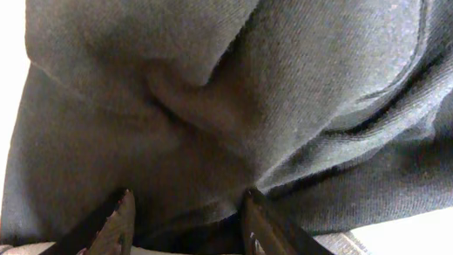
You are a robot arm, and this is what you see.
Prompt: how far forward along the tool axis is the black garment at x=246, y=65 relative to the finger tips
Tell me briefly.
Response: Something like 7 millimeters.

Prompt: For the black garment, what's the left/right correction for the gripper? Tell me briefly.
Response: Should be 17 millimeters right.

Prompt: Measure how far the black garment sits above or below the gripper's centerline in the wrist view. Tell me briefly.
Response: Roughly 46 millimeters up.

